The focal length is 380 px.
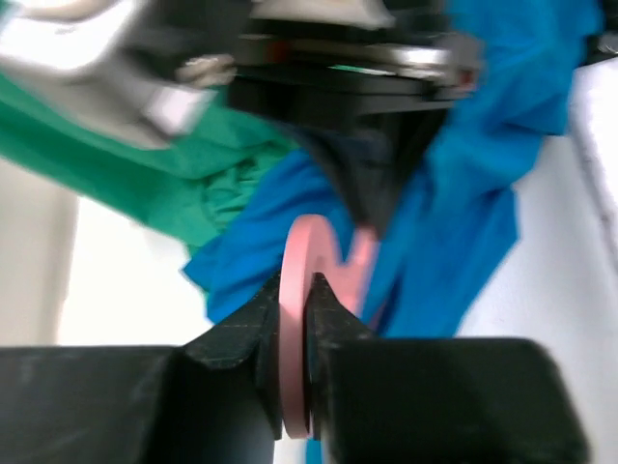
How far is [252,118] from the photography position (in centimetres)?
38.4

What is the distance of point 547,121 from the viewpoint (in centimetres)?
29.1

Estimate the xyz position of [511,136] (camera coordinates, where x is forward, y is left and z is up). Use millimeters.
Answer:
(307, -163, 82)

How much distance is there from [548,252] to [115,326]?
0.542 metres

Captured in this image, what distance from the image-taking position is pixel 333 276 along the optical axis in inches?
6.52

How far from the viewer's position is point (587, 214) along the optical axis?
0.329 meters

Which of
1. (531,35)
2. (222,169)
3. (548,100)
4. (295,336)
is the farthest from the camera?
(222,169)

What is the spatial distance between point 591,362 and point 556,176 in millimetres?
164

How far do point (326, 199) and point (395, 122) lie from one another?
0.801ft

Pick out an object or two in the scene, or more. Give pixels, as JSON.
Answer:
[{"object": "hanger", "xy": [301, 252]}]

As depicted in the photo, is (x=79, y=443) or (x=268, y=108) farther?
(x=268, y=108)

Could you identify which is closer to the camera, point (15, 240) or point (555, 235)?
point (555, 235)

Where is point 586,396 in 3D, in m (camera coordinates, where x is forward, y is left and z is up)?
(0.301, -0.221, -0.128)

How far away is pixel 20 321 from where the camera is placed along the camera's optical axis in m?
0.557

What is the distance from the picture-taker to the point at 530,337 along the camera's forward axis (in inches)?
12.83

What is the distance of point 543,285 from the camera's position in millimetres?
331

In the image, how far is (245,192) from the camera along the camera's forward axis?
0.456m

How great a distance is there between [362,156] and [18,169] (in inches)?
26.10
